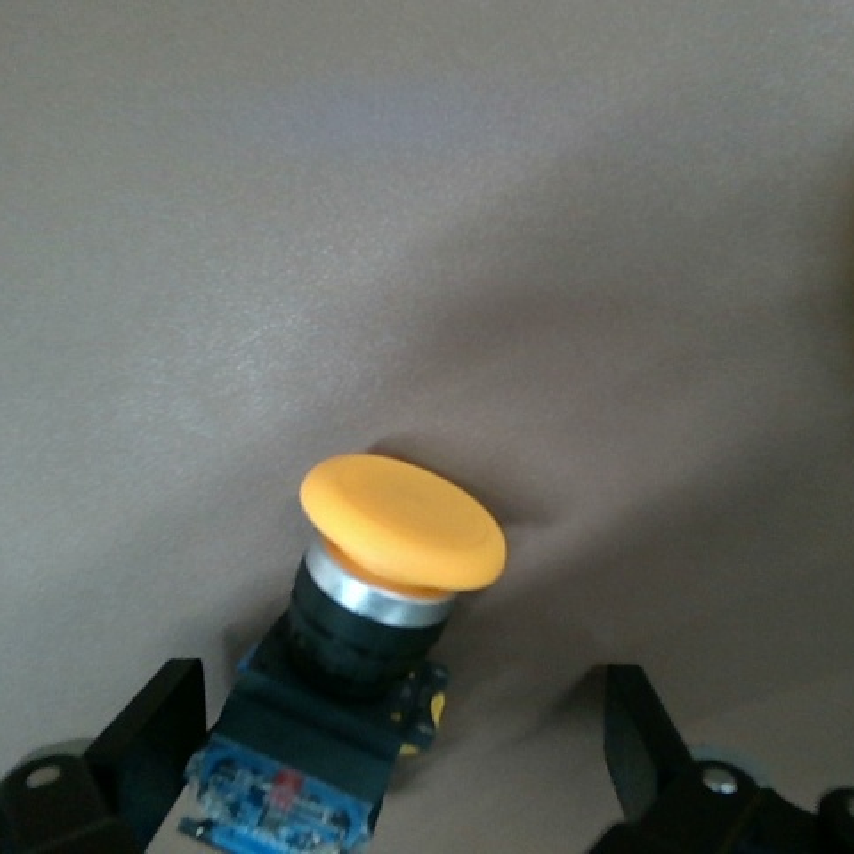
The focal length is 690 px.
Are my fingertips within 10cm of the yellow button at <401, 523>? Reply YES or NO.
YES

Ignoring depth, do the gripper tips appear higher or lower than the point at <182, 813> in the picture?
higher

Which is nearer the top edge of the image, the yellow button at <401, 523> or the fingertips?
the yellow button at <401, 523>

